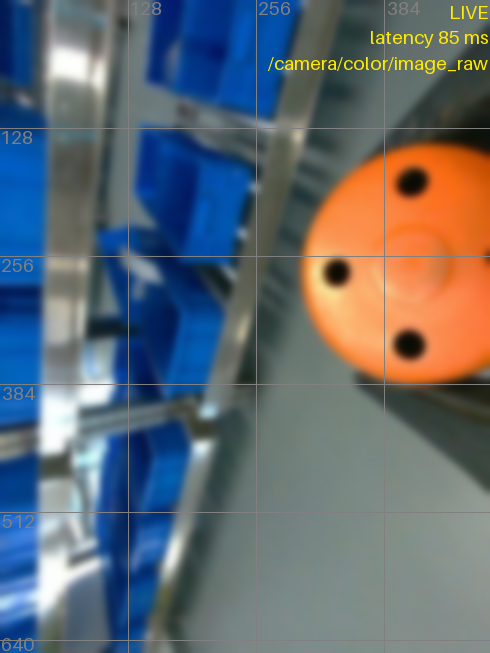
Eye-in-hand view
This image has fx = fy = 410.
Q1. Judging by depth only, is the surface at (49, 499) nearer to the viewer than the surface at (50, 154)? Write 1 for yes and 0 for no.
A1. 0

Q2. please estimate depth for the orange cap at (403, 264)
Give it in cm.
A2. It's about 6.9 cm away.

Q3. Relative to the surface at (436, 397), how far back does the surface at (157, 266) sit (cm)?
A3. By about 149.4 cm.

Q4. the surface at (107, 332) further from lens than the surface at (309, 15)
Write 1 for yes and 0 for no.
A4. 1

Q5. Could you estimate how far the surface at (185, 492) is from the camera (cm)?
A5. It's about 176.4 cm away.

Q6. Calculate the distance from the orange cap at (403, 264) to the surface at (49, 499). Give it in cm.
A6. About 157.1 cm.

